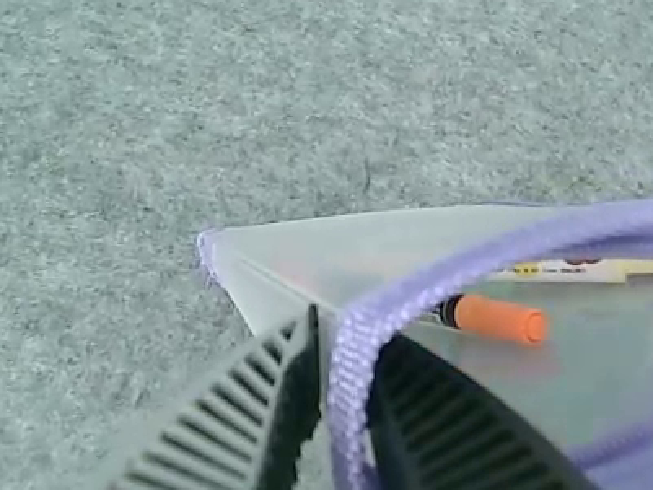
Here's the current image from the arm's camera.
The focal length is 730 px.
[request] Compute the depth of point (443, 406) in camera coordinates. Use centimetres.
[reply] 10.5 cm or so.
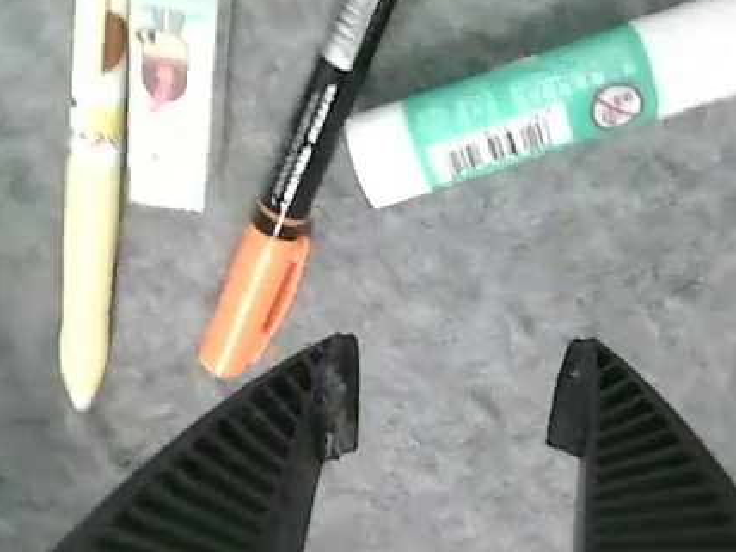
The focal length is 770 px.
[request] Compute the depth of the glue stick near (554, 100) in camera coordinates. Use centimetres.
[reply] 14.4 cm or so.
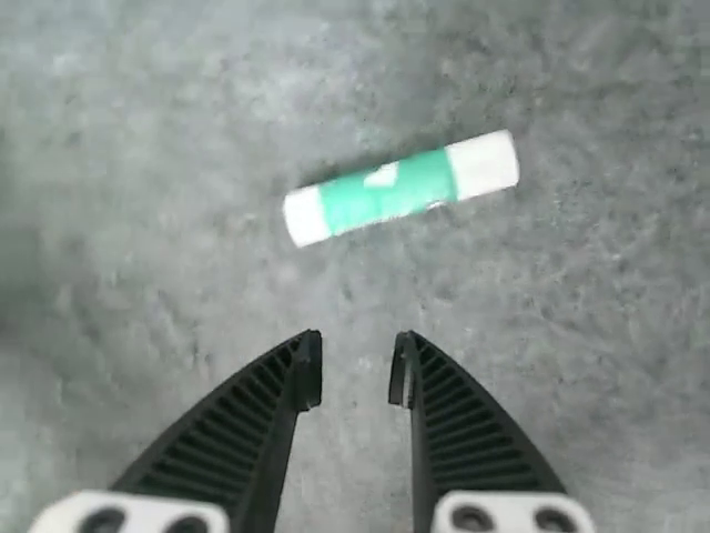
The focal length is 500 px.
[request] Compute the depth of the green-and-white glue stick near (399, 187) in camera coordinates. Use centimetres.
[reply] 17.4 cm or so.
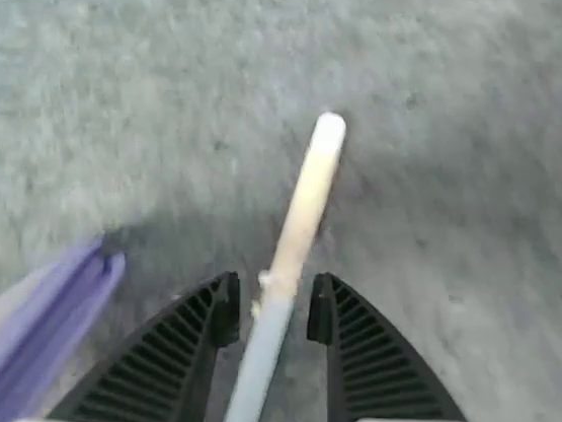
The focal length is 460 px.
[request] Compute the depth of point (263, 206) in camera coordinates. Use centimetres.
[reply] 18.8 cm or so.
